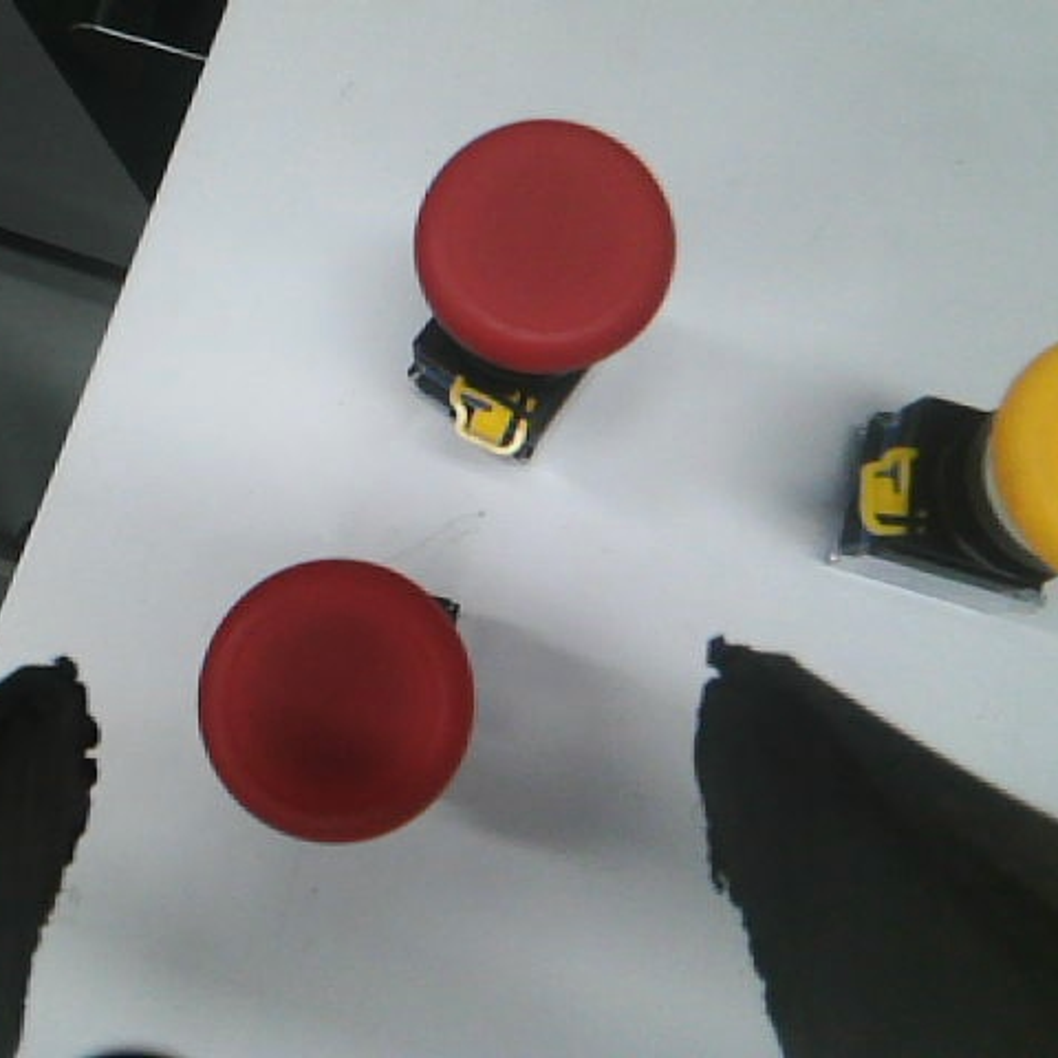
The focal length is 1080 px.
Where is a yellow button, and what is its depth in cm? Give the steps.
Position in the image: (1008, 486)
Edge pixels: (1040, 355), (1040, 558)
Size in pixels = 558 - 355 = 203 px
Actual size: about 2.9 cm
Depth = focal length * actual size / size in pixels = 1080 * 2.9 / 203 = 15.4 cm
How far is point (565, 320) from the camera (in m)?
0.156
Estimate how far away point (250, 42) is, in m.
0.247
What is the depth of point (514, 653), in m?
0.223
